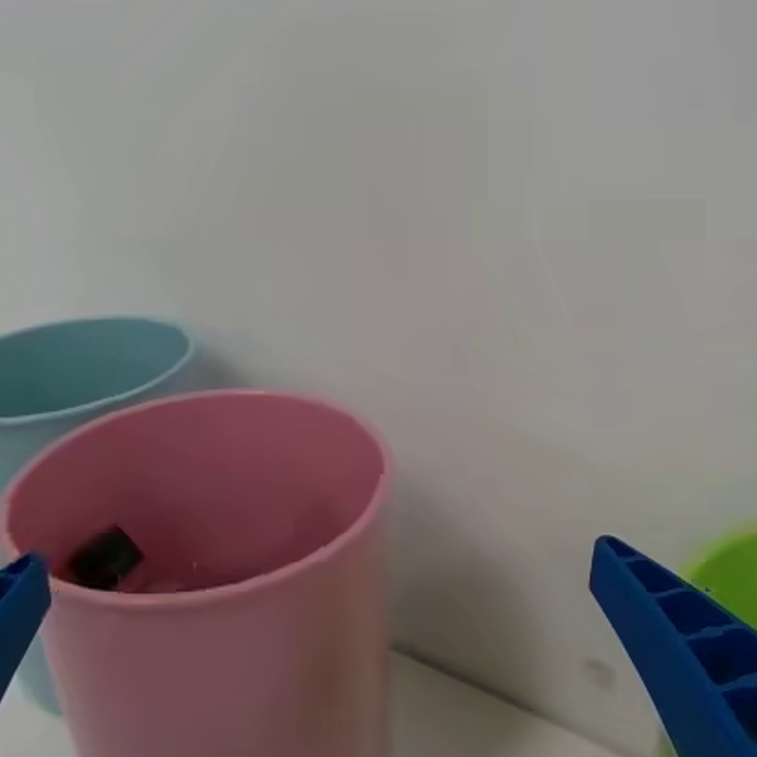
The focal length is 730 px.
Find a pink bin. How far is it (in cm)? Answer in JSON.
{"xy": [232, 686], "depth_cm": 25.3}
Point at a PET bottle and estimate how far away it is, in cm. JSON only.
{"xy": [109, 557], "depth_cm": 36.6}
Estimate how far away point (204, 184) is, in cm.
45.4
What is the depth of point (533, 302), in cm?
35.5
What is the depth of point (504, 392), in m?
0.382
